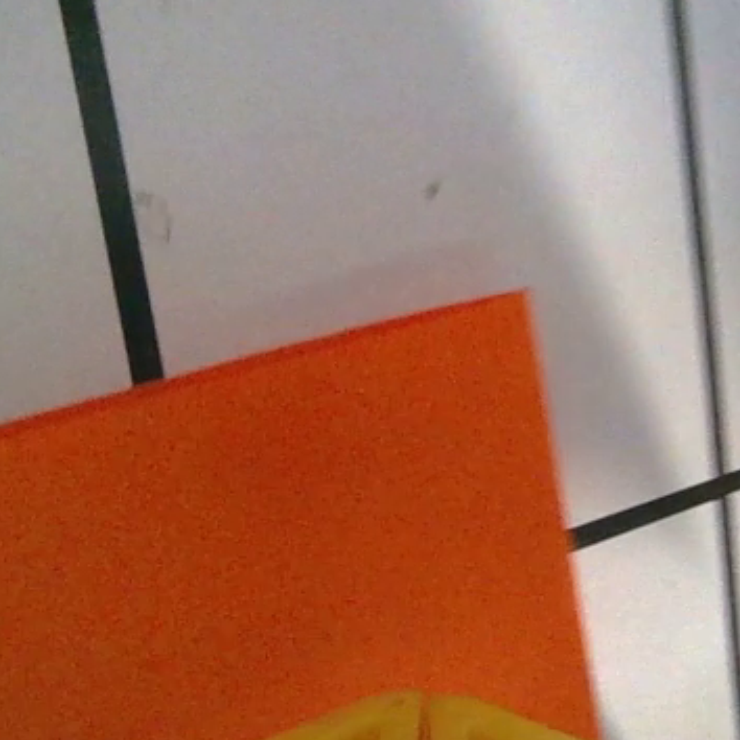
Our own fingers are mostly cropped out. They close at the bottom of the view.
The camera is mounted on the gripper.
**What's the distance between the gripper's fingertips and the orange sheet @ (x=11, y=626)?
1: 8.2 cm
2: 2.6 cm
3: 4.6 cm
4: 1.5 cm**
3: 4.6 cm

